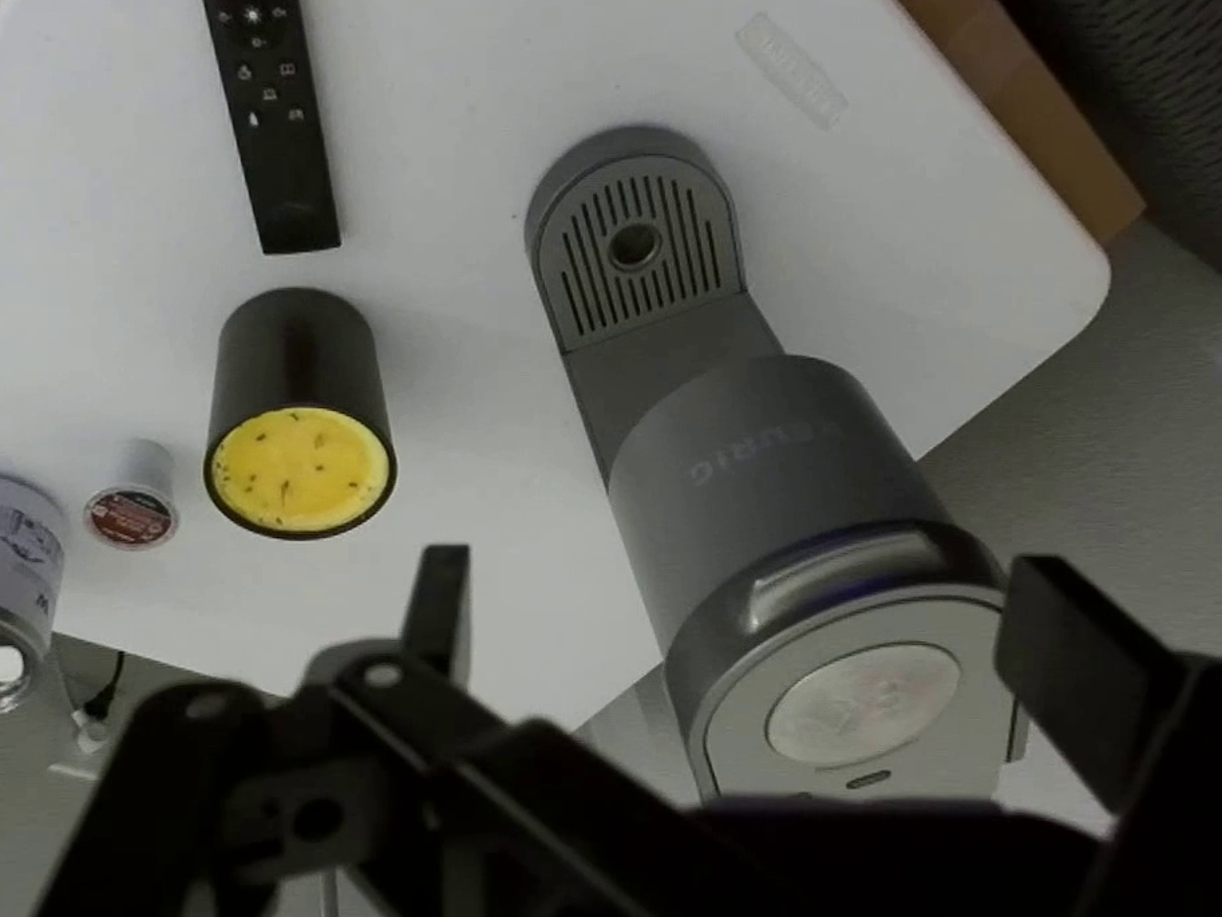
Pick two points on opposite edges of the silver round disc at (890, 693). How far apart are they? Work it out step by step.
Physical span ~ 6.2 cm
Edge pixels: (768, 741), (958, 668)
Span in pixels = sqrt((958 - 768)**2 + (741 - 668)**2) = 204 px
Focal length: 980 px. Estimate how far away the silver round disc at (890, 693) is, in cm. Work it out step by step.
Distance from the camera = focal length * physical span / span in pixels = 980 * 6.2 / 204 = 29.8 cm
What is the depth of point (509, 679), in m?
0.799
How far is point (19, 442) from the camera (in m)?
0.547
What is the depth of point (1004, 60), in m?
0.535
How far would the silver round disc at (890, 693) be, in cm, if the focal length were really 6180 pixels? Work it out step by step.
Distance from the camera = focal length * physical span / span in pixels = 6180 * 6.2 / 204 = 187.8 cm
